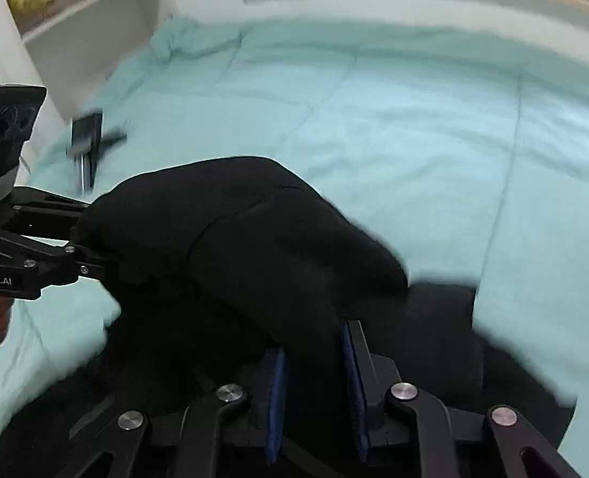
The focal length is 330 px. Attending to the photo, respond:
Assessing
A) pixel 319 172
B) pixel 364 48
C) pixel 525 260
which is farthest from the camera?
pixel 364 48

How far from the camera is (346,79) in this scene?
2.338 ft

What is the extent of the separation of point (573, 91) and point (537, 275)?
528 millimetres

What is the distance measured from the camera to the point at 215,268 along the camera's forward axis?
0.128m

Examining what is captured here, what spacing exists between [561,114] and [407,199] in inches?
17.23

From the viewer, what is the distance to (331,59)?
76.0 centimetres

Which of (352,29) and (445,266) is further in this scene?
(352,29)

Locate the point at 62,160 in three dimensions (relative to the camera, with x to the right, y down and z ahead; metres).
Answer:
(-0.666, -0.225, 0.759)

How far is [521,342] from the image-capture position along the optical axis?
0.299m

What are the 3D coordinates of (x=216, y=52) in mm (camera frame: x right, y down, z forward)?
(-250, -579, 898)

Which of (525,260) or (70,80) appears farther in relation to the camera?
(70,80)

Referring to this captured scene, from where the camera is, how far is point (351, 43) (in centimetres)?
74.0

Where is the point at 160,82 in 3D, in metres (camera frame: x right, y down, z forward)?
(-0.425, -0.490, 0.903)

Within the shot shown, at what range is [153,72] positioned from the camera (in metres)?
0.943

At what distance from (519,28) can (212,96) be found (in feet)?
2.522

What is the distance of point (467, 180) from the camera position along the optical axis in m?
0.466

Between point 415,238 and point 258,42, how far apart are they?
2.506ft

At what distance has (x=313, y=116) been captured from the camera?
2.118 ft

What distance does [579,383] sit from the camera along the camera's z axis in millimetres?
241

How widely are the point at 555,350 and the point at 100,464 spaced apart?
1.365ft

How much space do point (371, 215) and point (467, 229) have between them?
13.9cm

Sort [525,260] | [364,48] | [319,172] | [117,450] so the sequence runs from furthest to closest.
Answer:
[364,48] → [319,172] → [525,260] → [117,450]

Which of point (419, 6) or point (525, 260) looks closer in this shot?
point (525, 260)
